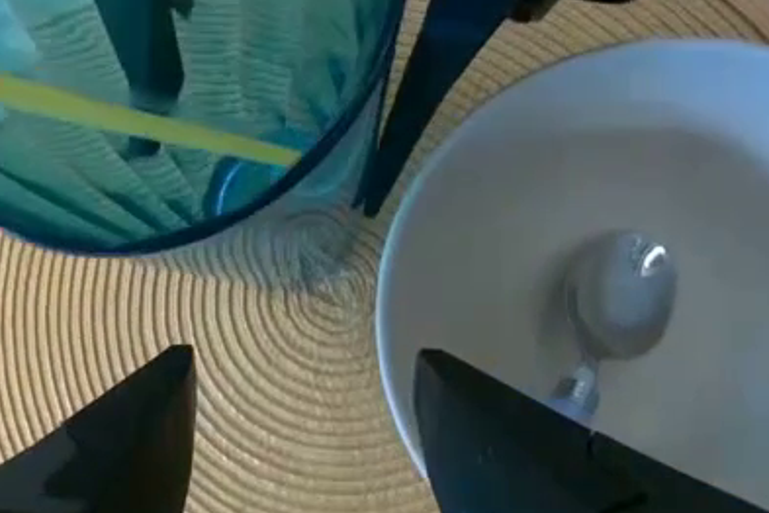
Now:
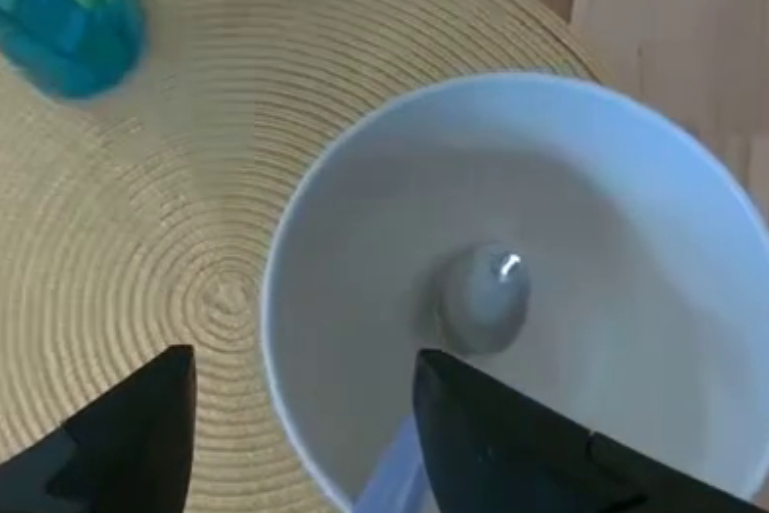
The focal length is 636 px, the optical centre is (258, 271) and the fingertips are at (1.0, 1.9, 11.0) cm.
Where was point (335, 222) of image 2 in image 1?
[453, 216]
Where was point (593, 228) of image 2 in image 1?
[754, 207]
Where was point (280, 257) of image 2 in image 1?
[394, 254]
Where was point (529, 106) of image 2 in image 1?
[670, 77]
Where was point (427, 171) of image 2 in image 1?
[557, 157]
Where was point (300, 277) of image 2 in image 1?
[415, 277]
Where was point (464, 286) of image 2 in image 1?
[599, 283]
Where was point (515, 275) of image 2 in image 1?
[659, 268]
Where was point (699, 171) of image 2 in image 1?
out of view
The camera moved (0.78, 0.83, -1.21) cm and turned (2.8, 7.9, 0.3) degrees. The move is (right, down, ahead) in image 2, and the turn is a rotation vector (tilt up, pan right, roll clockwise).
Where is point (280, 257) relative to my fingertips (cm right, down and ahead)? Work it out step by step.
Same point in image 1: (394, 254)
Lens distortion: small
With the camera's turn undone = (394, 254) rotated by (-2.8, -7.9, -0.3) degrees = (304, 285)
Disparity in y = 285 − 257 = 28 px
Pixels from centre = 285 − 271 = 14 px
Depth = (focal length × move down − pixels from centre × move ahead) ÷ disparity = (636 × 0.83 − 14 × (-1.21)) ÷ 28 = (527.88 − (-16.94)) ÷ 28 = 544.82 ÷ 28 = 19.5 cm
Right of the camera = (x − centre x) × depth ÷ focal length = (280 − 258) × 19.5 ÷ 636 = 0.7 cm
Down from the camera = (y − centre y) × depth ÷ focal length = (257 − 271) × 19.5 ÷ 636 = -0.4 cm
Offset = (right, down, depth) − fingertips = (0.7, -0.4, 19.5) − (1.0, 1.9, 11.0) = (-0.3, -2.3, 8.5) cm
Would closing now pinch that exact spot? no
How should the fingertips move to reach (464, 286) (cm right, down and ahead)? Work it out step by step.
Same point in image 1: (599, 283)
Lens distortion: small
With the camera's turn undone = (599, 283) rotated by (-2.8, -7.9, -0.3) degrees = (494, 311)
Disparity in x = 494 − 464 = 30 px
Pixels from centre = 494 − 258 = 236 px
Depth = (focal length × move right − pixels from centre × move ahead) ÷ disparity = (636 × 0.78 − 236 × (-1.21)) ÷ 30 = (496.08 − (-285.56)) ÷ 30 = 781.64 ÷ 30 = 26.1 cm
Right of the camera = (x − centre x) × depth ÷ focal length = (464 − 258) × 26.1 ÷ 636 = 8.5 cm
Down from the camera = (y − centre y) × depth ÷ focal length = (286 − 271) × 26.1 ÷ 636 = 0.6 cm
Offset = (right, down, depth) − fingertips = (8.5, 0.6, 26.1) − (1.0, 1.9, 11.0) = (7.5, -1.3, 15.1) cm
Would closing now pinch that exact spot? no
